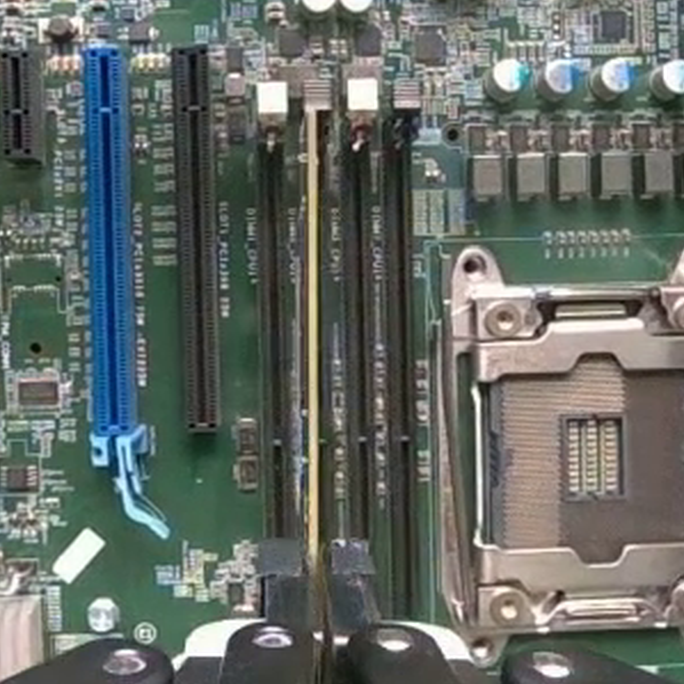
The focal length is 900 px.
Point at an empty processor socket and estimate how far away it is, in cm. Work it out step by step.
Position in the image: (595, 451)
Edges: (593, 284), (593, 630)
Span in the image = 630 - 284 = 346 px
Physical span ~ 8.5 cm
Depth = focal length * physical span / span in the image = 900 * 8.5 / 346 = 22.1 cm
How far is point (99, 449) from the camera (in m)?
0.210
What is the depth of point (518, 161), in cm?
21.6
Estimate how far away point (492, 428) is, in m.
0.219
